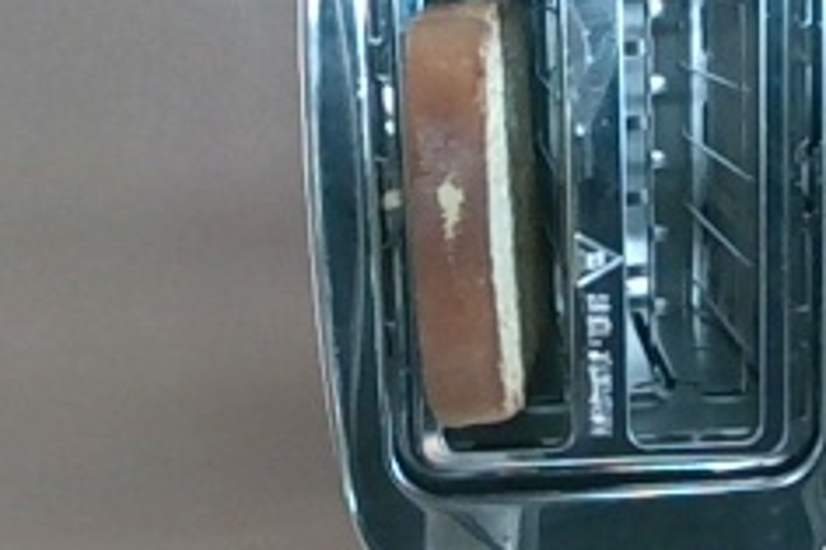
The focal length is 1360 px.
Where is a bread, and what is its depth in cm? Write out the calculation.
Pixel: (467, 92)
Opposite edges: (456, 3), (486, 422)
Size in the image = sqrt((486 - 456)^2 + (422 - 3)^2) = 420 px
Real size ≈ 10.3 cm
Depth = focal length * real size / size in the image = 1360 * 10.3 / 420 = 33.4 cm
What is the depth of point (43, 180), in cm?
54.9
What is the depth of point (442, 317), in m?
0.324
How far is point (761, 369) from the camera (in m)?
0.386
